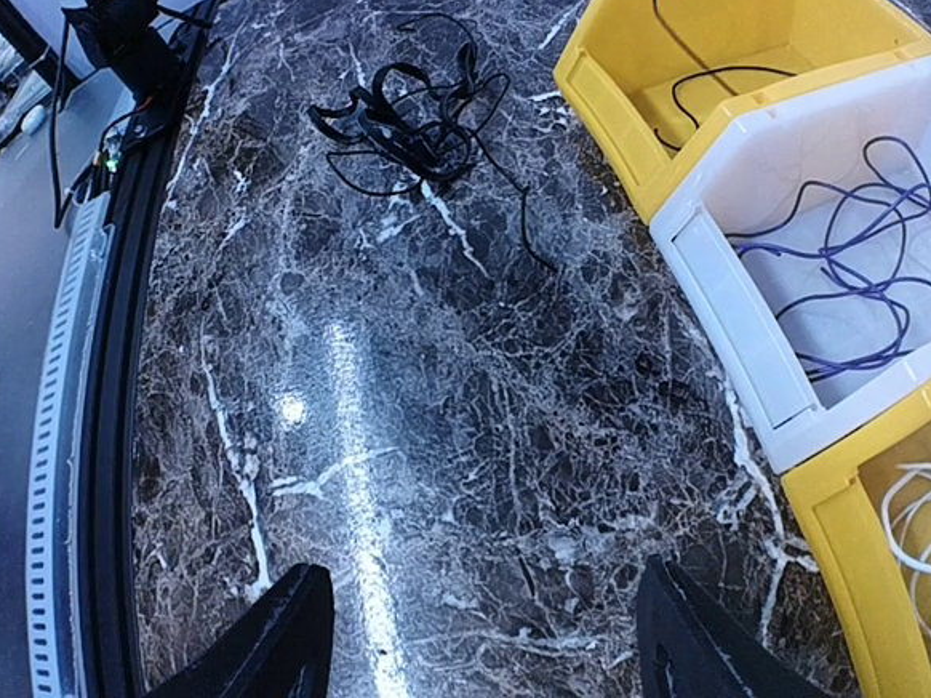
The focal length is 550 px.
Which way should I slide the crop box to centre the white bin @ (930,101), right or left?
right

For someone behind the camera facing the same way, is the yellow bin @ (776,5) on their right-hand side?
yes

